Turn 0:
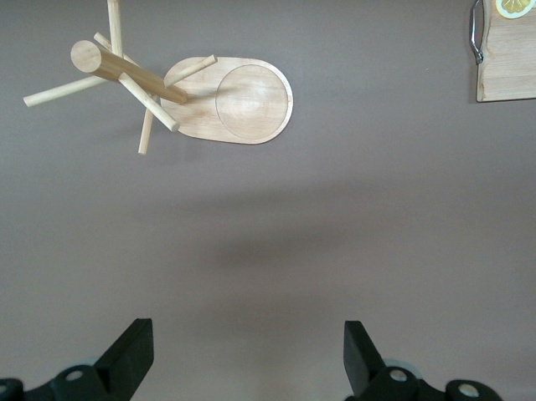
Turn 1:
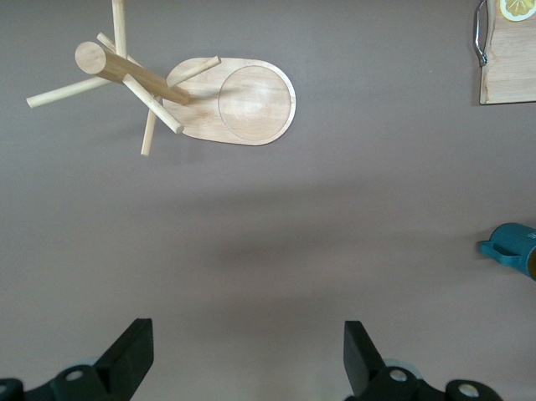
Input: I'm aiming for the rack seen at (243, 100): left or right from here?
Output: Left, I think.
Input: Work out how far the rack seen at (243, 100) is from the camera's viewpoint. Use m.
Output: That's 0.536 m.
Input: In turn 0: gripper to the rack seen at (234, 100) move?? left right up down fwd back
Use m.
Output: Shift 0.051 m left, 0.202 m up and 0.393 m forward.
